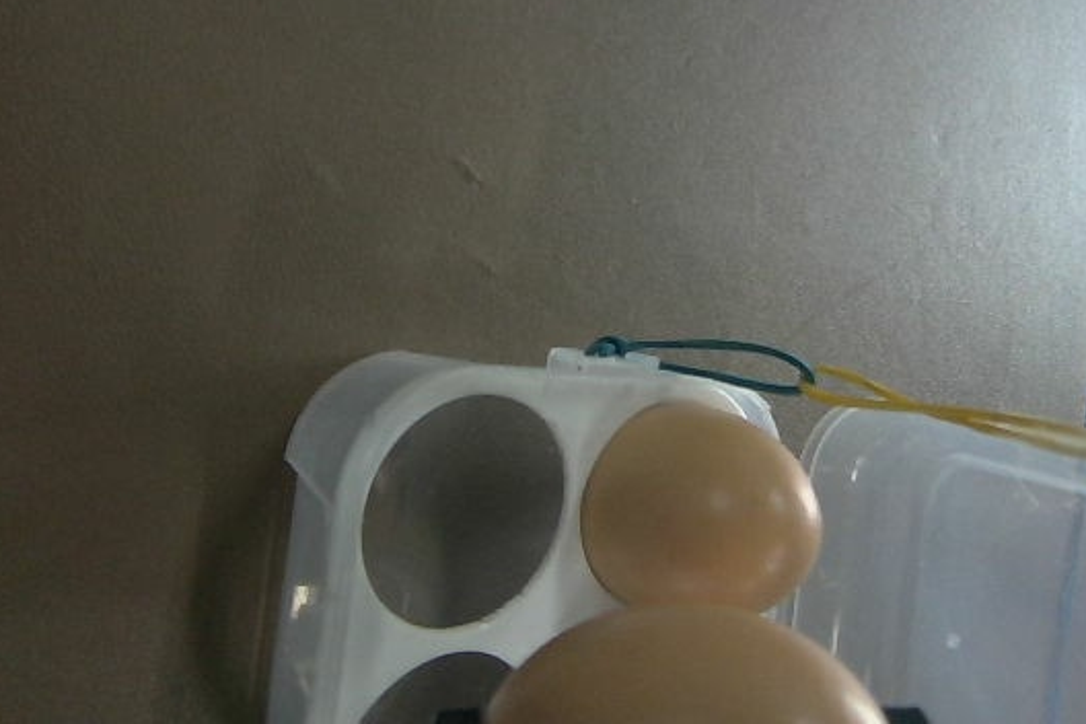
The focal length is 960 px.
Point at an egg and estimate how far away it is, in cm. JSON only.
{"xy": [700, 513], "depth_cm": 18.1}
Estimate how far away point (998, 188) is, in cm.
33.1
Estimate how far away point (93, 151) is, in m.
0.161
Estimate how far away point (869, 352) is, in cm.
29.0
